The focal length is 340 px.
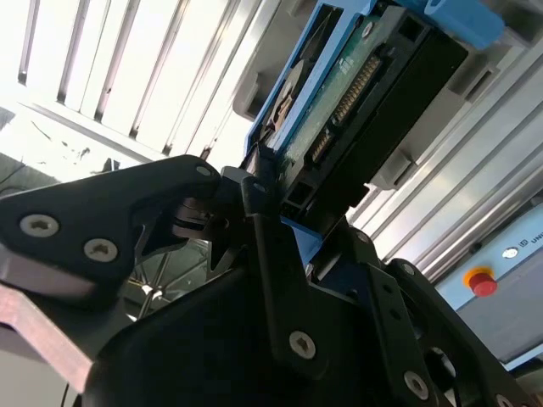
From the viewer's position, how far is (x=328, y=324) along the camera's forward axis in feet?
0.27

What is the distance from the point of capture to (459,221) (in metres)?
0.43

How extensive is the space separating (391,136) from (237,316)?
72mm

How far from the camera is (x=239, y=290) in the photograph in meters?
0.08

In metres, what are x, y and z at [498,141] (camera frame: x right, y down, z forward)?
(0.253, -0.067, 0.369)

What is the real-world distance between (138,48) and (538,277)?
54.8 cm

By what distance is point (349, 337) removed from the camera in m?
0.08

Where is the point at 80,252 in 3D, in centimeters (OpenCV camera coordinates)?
(-3.7, 1.0, 6.5)

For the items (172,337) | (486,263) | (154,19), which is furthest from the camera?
(486,263)

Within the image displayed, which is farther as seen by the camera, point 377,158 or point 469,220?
point 469,220

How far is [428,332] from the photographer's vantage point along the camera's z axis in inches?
4.01

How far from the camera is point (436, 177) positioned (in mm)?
395

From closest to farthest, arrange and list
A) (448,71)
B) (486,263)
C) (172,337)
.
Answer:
(172,337) → (448,71) → (486,263)

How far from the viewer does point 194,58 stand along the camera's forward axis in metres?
0.33

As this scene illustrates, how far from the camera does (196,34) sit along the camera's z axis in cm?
32.2

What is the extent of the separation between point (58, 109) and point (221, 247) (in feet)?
1.14

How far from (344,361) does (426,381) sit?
18mm

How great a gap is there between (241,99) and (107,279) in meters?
0.30

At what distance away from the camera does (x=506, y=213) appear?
0.42 metres

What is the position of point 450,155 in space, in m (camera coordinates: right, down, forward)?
(0.204, -0.053, 0.379)

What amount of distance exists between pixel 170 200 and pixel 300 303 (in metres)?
0.05

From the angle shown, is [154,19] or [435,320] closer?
[435,320]

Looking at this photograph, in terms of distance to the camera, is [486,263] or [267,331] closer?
[267,331]
